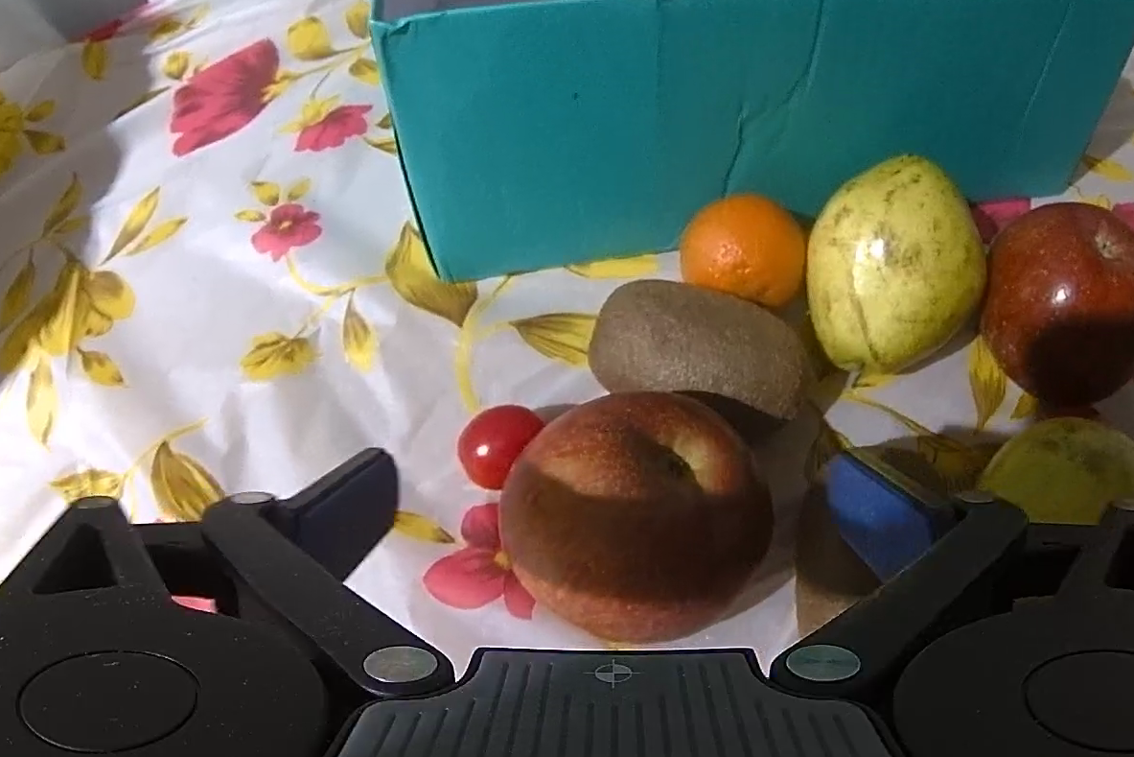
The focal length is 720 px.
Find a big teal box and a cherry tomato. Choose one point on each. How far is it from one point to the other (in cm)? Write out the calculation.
Big teal box: pixel (633, 18), depth ≈ 18.3 cm
Cherry tomato: pixel (494, 438), depth ≈ 20.0 cm
Offset across the image ≈ 12.1 cm
Depth offset = 20.0 - 18.3 = 1.7 cm
Straight-line distance = sqrt(offset across the image^2 + depth offset^2) = sqrt(12.1^2 + 1.7^2) = 12.2 cm
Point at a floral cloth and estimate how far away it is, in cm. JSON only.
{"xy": [137, 266], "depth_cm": 26.3}
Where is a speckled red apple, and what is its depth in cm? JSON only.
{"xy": [637, 512], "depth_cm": 15.0}
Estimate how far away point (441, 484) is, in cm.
20.8
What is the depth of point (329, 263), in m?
0.260
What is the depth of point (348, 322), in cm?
24.4
